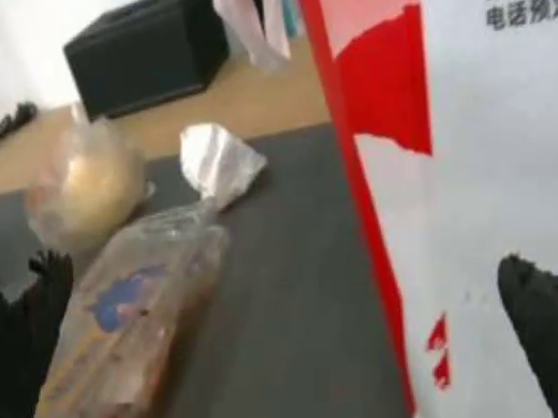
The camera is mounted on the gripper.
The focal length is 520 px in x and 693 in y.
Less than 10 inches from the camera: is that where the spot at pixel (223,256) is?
no
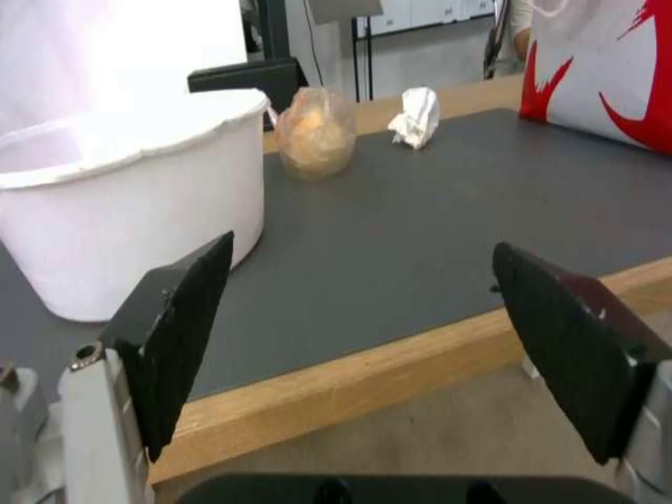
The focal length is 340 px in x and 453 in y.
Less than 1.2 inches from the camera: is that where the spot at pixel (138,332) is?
no
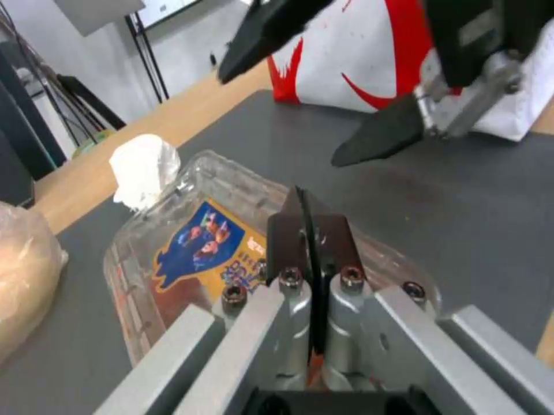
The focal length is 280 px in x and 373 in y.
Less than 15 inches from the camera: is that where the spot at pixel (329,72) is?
yes
